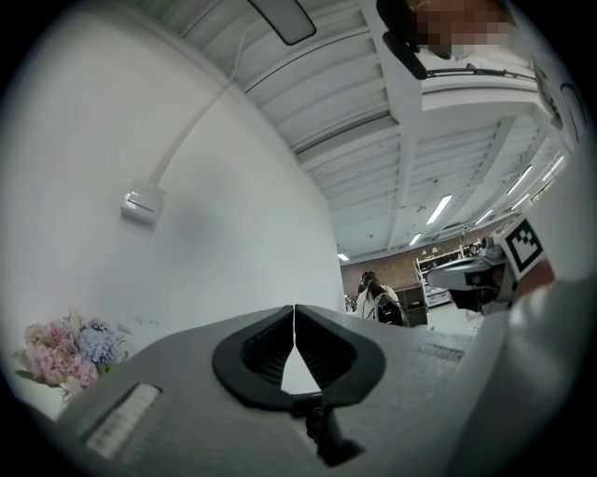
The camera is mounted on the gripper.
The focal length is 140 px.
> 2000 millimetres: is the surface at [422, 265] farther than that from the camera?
Yep
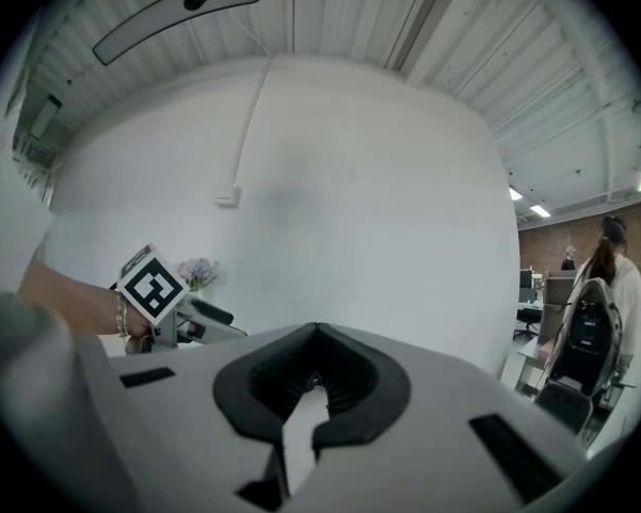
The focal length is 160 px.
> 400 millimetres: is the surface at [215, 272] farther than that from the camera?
Yep
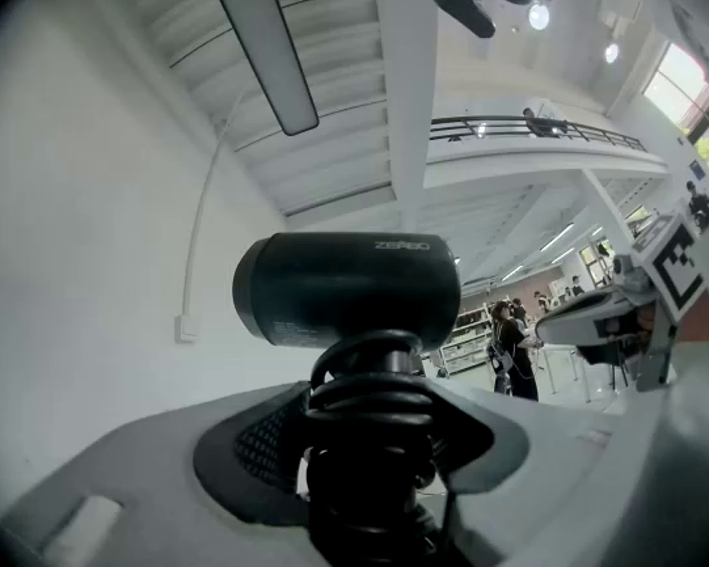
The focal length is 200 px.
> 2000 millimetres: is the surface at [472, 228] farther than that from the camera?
Yep
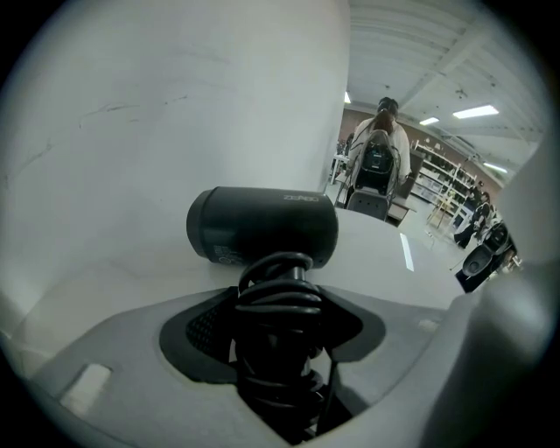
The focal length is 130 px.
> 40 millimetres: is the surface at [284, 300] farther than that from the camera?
Yep
